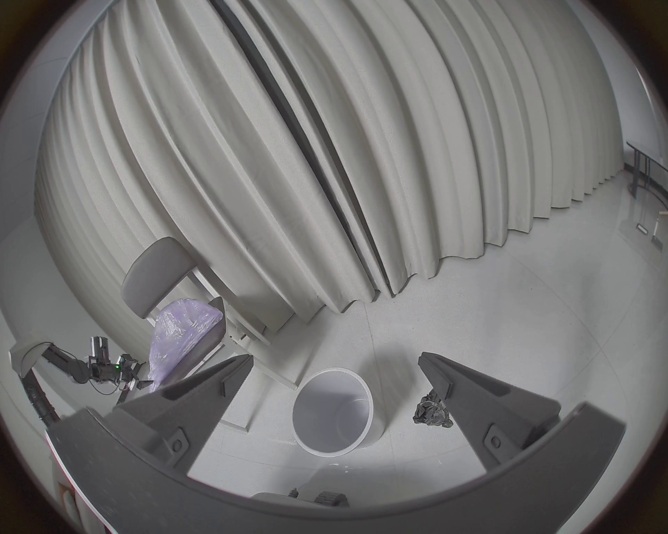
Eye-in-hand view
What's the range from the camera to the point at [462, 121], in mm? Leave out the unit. 435
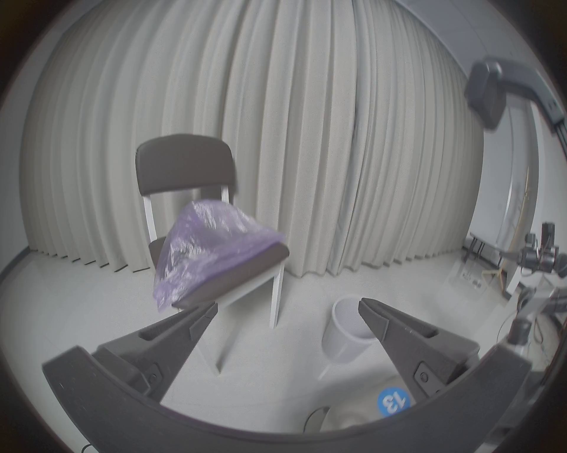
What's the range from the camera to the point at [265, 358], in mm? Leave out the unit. 500
